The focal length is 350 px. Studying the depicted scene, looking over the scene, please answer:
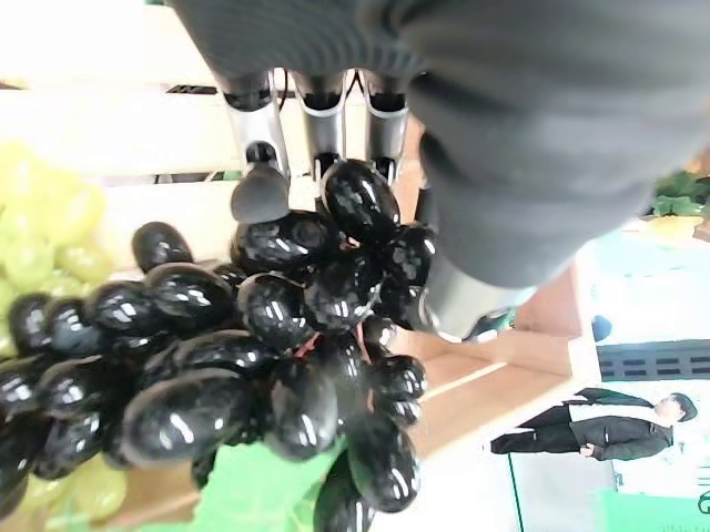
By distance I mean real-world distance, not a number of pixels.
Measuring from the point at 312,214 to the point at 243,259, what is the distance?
0.025 m

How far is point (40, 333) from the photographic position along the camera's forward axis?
0.349 ft

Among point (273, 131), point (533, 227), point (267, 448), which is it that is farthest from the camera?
point (273, 131)

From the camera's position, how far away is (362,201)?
0.106 m

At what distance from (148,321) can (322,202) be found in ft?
0.215

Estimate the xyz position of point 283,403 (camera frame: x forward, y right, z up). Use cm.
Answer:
(8.0, -1.8, -2.7)

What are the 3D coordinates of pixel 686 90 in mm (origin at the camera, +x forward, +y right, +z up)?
(40, 38, 23)

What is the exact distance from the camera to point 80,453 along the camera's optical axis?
94mm

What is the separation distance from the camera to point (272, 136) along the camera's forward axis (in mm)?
117

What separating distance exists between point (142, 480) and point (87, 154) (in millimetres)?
143

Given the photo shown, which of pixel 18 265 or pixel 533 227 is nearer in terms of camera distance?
pixel 533 227

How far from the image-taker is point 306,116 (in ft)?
0.431

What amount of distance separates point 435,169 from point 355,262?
0.152 ft

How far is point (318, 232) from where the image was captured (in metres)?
0.106

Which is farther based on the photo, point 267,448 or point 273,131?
point 273,131

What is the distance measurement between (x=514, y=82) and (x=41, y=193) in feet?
0.552

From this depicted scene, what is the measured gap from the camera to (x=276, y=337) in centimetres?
9.3

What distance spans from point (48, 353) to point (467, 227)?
0.416ft

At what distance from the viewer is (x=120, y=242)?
0.565 feet

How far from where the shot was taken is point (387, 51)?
0.205 ft

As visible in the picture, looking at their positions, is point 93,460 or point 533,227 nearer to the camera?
point 533,227

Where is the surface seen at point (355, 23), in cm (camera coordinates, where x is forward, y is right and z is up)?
(5.8, -0.1, 4.3)

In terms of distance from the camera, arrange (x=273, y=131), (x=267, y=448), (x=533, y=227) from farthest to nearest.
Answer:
(x=273, y=131) > (x=267, y=448) > (x=533, y=227)
